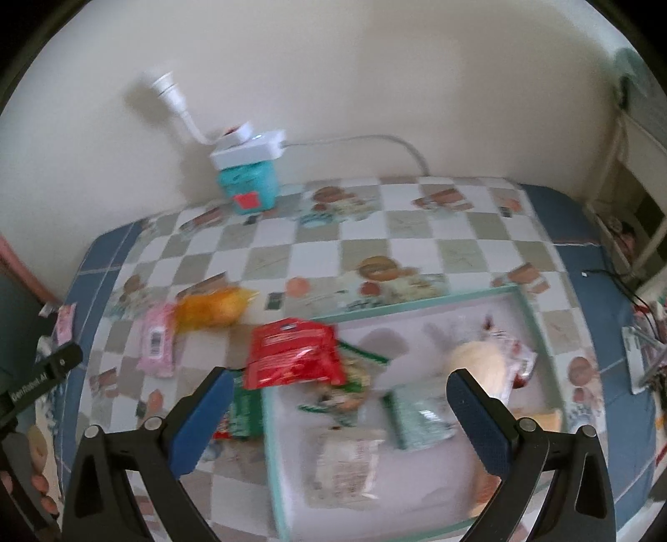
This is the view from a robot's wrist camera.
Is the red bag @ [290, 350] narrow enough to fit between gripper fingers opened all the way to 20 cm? Yes
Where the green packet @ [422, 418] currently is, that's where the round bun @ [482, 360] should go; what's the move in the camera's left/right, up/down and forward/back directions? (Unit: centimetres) Left: 4.6 cm, then down: 5.2 cm, then forward: 1.1 cm
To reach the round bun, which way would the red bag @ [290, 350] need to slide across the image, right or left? Right
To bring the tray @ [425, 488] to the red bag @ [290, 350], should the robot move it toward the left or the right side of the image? Left
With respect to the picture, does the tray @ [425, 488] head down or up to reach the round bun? Up
